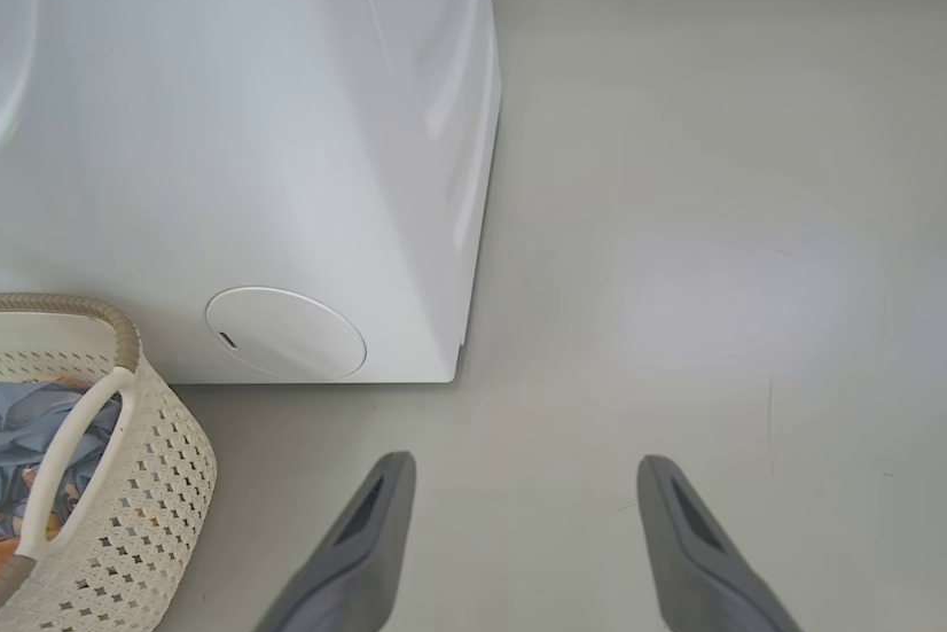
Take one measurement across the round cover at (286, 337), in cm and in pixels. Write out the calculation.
Actual span ≈ 10.2 cm
Edges: (207, 307), (361, 365)
Apparent span = √((361 − 207)² + (365 − 307)²) = 165 px
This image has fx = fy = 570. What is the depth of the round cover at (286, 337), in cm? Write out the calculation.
Distance = focal length × actual span / apparent span = 570 × 10.2 / 165 = 35.2 cm
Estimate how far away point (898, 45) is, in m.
0.621
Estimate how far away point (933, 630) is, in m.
0.301
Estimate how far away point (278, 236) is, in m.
0.295
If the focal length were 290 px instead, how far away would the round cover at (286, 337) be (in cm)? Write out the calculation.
Distance = focal length × actual span / apparent span = 290 × 10.2 / 165 = 17.9 cm
